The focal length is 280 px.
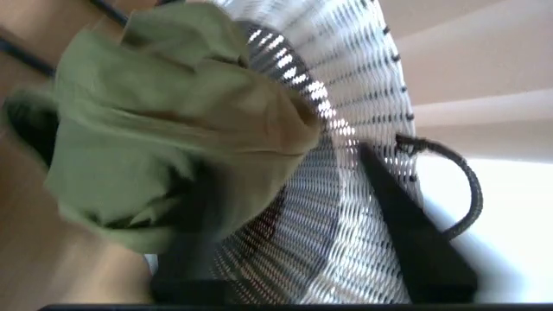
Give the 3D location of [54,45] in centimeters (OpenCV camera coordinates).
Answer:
(-38.0, -18.9, 47.0)

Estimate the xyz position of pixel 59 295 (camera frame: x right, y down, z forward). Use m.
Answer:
(-0.395, 0.253, 0.501)

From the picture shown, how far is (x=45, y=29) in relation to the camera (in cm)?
46.1

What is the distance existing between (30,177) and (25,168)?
1.7 centimetres

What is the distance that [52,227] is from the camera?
0.48 metres

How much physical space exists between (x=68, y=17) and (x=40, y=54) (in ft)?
0.26

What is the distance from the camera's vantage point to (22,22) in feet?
1.47

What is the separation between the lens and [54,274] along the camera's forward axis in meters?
0.49

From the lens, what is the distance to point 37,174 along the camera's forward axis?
46.9 cm

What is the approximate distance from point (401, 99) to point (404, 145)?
2.52 inches

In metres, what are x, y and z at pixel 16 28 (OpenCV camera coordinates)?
(-0.419, -0.206, 0.444)

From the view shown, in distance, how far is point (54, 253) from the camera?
0.49 m

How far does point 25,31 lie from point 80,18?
0.274 ft

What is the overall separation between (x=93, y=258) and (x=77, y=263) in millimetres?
26

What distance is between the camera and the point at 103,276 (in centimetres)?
53.5

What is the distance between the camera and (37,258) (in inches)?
18.85

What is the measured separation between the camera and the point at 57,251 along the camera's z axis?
19.43 inches
